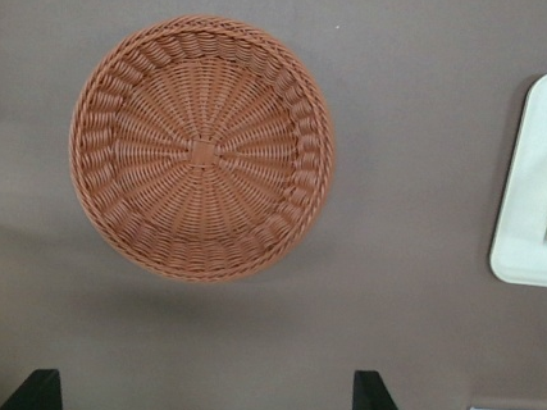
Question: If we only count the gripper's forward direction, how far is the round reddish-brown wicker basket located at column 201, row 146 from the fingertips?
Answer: 17.4 in

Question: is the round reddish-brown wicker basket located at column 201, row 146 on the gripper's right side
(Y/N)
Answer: N

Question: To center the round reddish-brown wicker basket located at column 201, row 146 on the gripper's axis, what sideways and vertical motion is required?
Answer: left by 1.6 in, up by 2.6 in

